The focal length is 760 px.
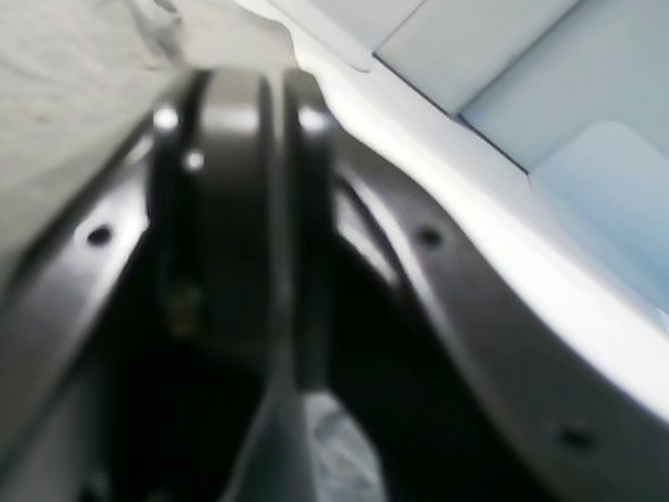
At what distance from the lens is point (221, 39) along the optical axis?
50.5cm

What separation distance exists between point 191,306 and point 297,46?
1.774ft

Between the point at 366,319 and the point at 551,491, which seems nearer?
the point at 551,491

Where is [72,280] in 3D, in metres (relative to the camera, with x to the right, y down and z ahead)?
(-0.027, 0.003, 0.077)

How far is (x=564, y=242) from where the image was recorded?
754 mm

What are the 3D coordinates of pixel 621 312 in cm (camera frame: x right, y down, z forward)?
(25.8, 5.3, 72.8)

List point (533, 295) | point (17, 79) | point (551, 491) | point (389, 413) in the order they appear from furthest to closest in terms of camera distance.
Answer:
1. point (533, 295)
2. point (17, 79)
3. point (389, 413)
4. point (551, 491)

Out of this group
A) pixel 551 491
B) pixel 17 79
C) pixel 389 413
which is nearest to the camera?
pixel 551 491

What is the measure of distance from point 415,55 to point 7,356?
0.696m

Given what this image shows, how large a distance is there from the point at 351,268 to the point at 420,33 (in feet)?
2.160

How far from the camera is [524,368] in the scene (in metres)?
0.071

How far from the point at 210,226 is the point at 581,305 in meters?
0.620

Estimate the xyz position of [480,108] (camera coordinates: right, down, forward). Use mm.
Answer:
(144, -144, 763)

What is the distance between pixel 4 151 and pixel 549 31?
554 mm

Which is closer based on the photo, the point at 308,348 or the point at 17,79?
the point at 308,348

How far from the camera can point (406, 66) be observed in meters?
0.732

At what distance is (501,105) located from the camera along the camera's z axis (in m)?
0.759

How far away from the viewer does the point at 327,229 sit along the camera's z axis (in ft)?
0.312

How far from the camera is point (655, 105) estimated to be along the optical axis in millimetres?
748

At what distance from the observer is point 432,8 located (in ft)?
2.282

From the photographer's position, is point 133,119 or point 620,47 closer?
point 133,119

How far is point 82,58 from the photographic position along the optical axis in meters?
0.384

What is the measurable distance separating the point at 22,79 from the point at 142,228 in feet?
0.970
